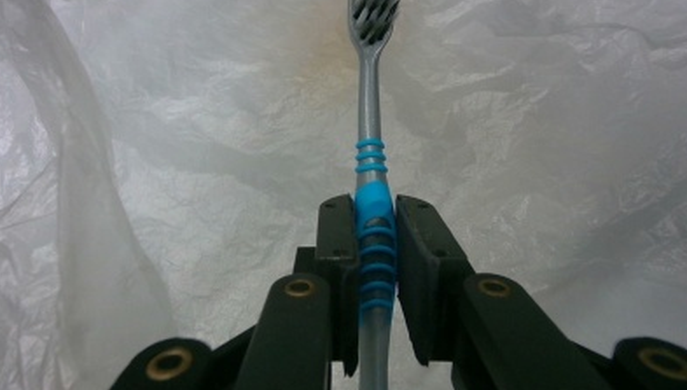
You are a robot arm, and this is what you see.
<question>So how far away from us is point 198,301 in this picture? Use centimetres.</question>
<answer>about 18.8 centimetres</answer>
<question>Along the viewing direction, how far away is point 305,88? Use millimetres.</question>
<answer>about 238 millimetres</answer>
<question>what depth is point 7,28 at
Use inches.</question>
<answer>about 10.7 inches</answer>
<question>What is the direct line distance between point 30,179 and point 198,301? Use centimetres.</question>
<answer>about 13.2 centimetres</answer>
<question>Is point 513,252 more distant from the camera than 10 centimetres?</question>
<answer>yep</answer>
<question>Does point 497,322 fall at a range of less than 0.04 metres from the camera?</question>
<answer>nope</answer>
